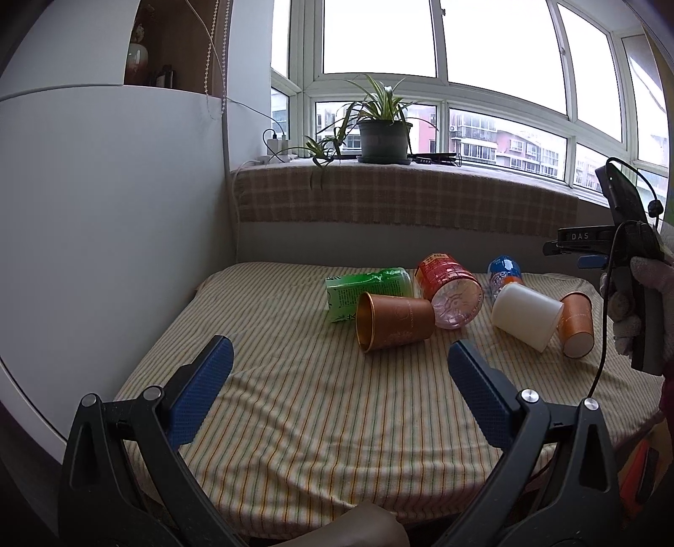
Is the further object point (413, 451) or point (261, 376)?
point (261, 376)

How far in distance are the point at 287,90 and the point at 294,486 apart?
1257 millimetres

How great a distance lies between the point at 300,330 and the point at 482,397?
0.287 m

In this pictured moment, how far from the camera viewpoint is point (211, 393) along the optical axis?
0.081 m

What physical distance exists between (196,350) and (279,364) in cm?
11.9

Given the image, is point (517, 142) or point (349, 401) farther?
point (517, 142)

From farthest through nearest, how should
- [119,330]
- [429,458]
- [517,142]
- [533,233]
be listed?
[517,142]
[533,233]
[119,330]
[429,458]

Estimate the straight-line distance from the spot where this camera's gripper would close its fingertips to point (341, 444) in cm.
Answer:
13.3

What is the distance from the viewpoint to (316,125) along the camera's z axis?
1157 millimetres

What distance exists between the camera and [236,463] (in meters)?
0.160

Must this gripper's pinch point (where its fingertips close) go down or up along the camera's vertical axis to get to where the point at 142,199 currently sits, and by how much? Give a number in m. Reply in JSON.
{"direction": "up", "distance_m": 0.145}

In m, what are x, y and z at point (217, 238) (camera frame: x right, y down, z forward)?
(-0.286, -0.067, 0.562)

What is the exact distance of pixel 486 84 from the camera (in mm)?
951

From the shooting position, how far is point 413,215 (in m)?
0.555

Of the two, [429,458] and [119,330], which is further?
[119,330]

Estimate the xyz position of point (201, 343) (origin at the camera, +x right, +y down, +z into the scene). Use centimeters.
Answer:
(-18.5, 10.3, 30.4)

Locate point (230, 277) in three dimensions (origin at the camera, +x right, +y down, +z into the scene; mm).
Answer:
(-210, 21, 476)

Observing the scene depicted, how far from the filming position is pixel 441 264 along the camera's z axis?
34.2 centimetres

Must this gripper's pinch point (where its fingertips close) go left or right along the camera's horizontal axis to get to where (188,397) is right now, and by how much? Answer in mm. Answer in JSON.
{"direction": "left", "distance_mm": 49}

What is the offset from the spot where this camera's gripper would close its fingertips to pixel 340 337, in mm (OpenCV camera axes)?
(3, 55, 195)

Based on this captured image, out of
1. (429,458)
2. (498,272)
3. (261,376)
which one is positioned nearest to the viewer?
(429,458)

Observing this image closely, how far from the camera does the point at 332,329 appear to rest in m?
0.340

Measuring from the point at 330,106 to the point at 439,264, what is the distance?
1130 mm

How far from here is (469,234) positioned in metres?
0.551

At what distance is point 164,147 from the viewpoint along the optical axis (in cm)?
34.8

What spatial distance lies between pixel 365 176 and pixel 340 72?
919 millimetres

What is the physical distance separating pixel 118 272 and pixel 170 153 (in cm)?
23.2
